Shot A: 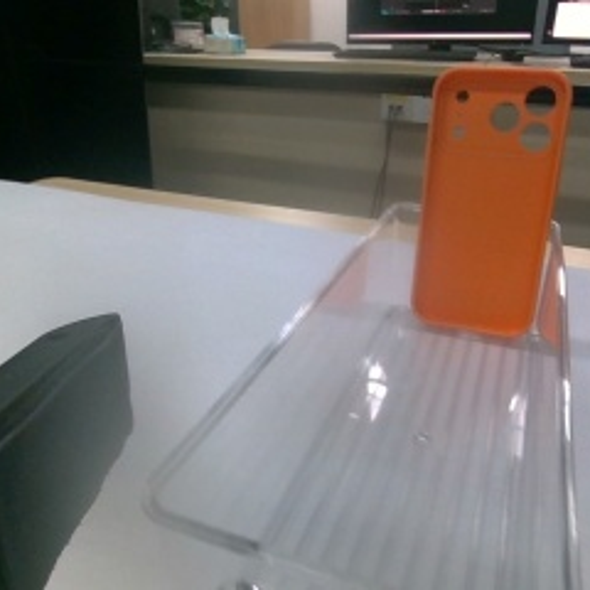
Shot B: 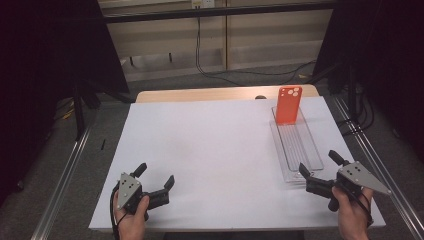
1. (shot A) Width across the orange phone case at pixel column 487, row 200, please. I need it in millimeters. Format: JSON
{"estimate_mm": 74}
